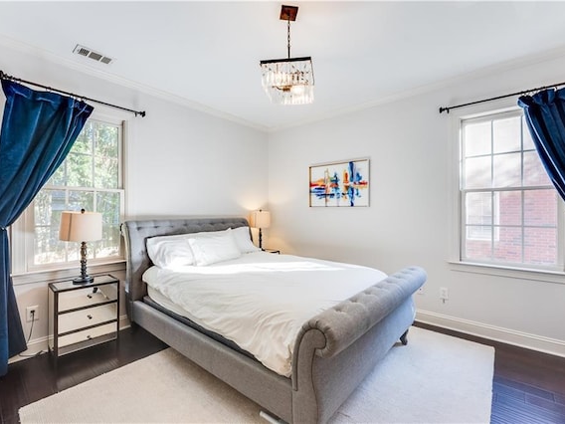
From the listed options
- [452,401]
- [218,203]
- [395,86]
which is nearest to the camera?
[452,401]

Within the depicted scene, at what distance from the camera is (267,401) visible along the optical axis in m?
1.65

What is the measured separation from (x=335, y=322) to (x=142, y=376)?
177 centimetres

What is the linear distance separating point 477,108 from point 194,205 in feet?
11.7

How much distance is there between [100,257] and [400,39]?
3643 mm

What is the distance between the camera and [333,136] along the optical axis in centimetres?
408

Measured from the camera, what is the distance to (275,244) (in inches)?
192

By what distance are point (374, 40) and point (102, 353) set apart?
3.73m

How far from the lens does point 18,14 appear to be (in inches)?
82.4

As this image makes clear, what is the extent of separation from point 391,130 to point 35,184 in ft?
12.4

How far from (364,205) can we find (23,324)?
151 inches

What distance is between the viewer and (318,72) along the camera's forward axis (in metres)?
2.93

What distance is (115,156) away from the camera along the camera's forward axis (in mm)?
3140

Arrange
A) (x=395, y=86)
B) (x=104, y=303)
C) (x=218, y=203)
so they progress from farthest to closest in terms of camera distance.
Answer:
(x=218, y=203) → (x=395, y=86) → (x=104, y=303)

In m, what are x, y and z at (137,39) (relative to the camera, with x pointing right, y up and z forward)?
(-1.24, 1.48, 2.37)

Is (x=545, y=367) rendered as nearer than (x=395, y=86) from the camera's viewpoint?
Yes

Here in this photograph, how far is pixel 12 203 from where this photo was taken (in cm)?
229

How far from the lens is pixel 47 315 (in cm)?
262

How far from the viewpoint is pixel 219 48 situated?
2.50 meters

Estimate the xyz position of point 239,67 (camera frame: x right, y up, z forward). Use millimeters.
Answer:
(-443, 1484, 2832)

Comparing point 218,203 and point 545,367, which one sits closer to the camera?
point 545,367

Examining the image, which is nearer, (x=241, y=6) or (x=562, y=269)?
(x=241, y=6)

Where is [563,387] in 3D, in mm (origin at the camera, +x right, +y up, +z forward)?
(2103, -1314, 2046)
